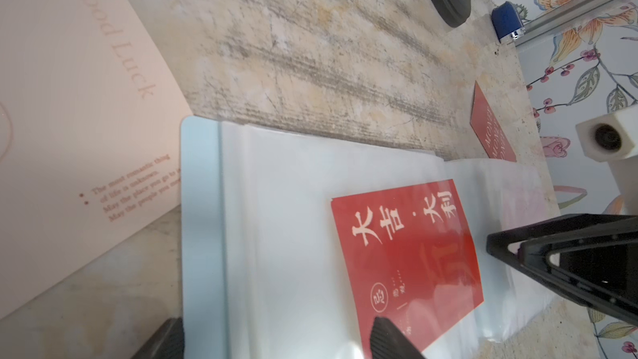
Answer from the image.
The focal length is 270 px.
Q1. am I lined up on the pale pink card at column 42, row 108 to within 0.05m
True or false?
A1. False.

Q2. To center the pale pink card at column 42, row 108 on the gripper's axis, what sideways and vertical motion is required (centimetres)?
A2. You'd move 7.7cm left and 6.8cm up.

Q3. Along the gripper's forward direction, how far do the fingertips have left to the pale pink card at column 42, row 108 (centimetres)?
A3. Estimated 2.6cm.

